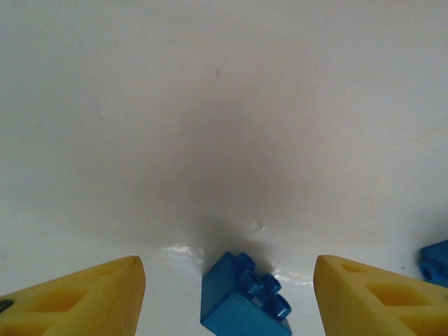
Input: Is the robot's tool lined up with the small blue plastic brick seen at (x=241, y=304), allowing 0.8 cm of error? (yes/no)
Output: No.
